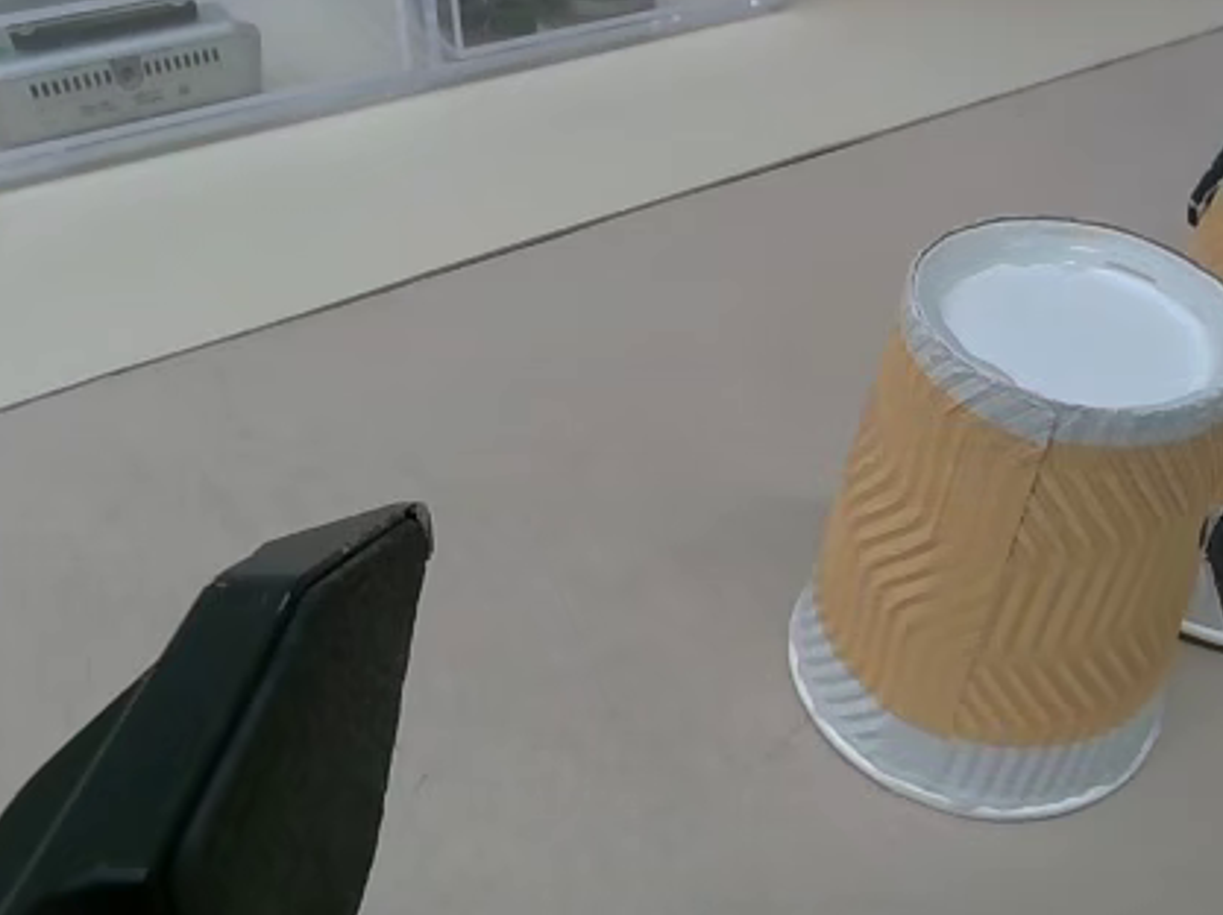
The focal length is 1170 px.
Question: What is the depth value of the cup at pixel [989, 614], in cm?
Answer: 18.0 cm.

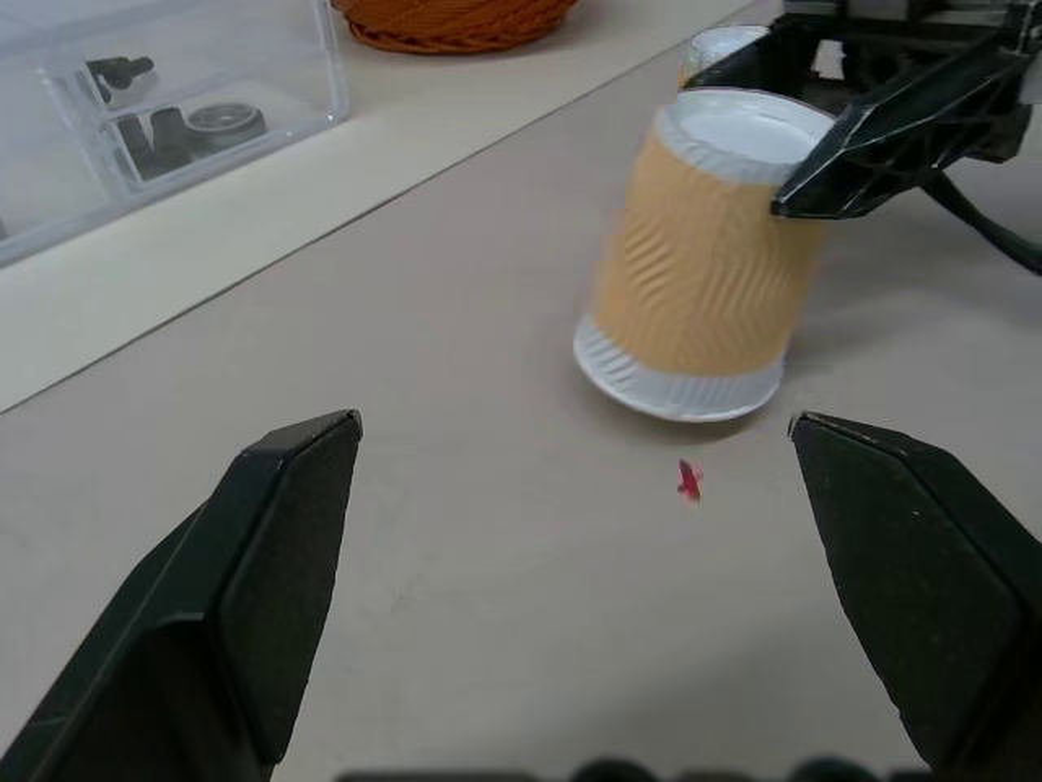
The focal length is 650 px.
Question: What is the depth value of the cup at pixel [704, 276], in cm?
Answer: 18.7 cm.

